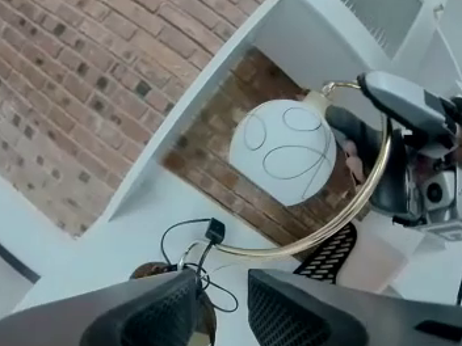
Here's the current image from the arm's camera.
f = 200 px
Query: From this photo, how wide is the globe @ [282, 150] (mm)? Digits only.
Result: 114
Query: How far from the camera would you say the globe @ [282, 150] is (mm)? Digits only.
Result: 197
